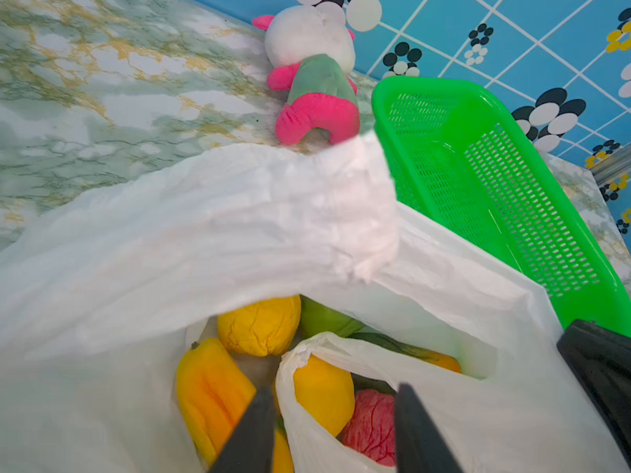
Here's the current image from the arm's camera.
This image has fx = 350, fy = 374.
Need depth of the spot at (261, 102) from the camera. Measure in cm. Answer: 44.3
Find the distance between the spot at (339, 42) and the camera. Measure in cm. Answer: 43.1
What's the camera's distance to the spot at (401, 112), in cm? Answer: 46.5
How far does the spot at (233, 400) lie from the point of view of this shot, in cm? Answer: 25.6
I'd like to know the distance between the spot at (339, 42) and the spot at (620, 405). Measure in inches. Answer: 16.6
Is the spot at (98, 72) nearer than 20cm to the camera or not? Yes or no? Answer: no
